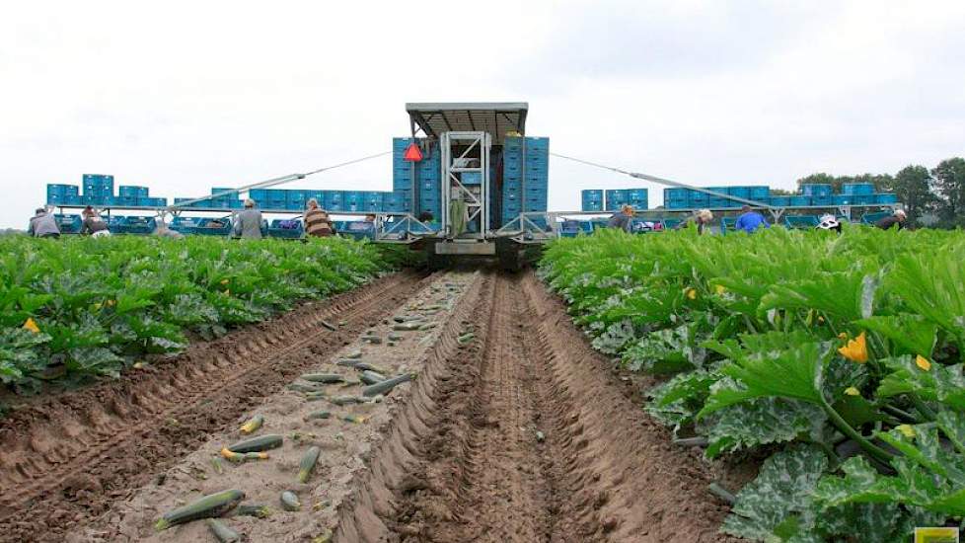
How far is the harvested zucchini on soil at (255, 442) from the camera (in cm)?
333.6
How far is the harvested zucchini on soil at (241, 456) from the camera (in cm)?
318.4
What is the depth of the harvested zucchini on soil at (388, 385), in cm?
442.2
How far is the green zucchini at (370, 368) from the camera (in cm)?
510.9
